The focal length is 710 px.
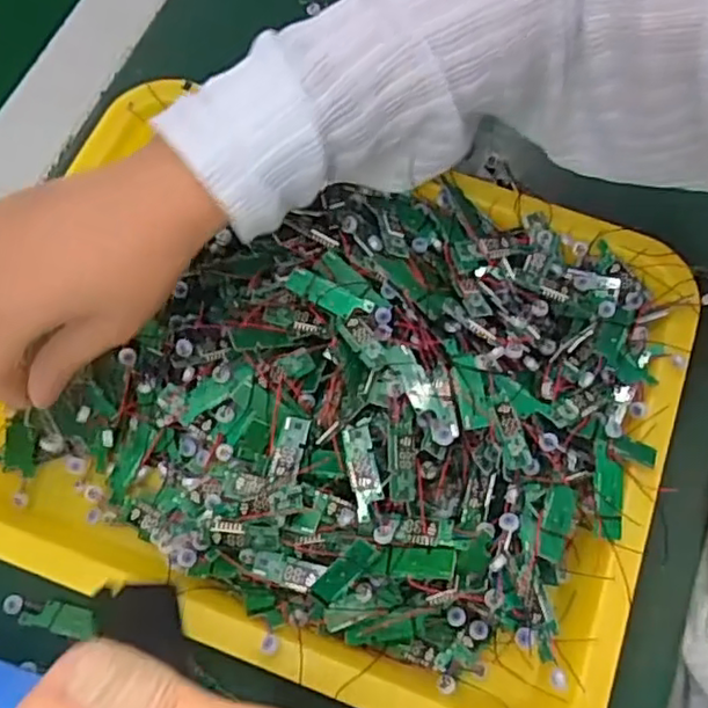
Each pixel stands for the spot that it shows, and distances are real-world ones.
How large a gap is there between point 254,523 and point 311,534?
2.6 centimetres

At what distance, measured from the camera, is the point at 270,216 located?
0.291 meters

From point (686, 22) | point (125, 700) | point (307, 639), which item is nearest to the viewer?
point (125, 700)

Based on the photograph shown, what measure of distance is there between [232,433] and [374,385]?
0.071 metres

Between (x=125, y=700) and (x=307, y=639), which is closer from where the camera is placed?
(x=125, y=700)

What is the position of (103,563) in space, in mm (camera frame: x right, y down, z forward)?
(-107, 90, 305)

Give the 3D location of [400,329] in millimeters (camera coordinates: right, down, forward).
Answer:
(22, -11, 334)

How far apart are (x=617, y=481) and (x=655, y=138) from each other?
155mm

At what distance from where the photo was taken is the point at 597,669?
28.8 cm

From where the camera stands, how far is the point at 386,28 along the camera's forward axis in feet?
0.919

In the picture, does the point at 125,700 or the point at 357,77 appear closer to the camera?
the point at 125,700

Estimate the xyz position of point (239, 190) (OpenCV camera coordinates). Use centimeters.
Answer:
(-4.4, -6.3, 27.7)

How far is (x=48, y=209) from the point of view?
0.267 metres

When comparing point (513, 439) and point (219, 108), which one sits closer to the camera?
point (219, 108)

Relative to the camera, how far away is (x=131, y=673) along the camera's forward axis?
0.189 m

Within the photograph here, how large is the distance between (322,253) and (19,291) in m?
0.142

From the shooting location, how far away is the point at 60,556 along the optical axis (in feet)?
1.007

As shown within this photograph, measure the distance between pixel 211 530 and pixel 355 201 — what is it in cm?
17.9

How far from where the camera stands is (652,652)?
0.315m

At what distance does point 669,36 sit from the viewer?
0.271 m

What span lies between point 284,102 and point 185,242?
0.066 meters

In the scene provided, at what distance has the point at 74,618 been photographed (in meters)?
0.322

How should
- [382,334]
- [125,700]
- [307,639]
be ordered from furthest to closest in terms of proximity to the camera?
[382,334] → [307,639] → [125,700]
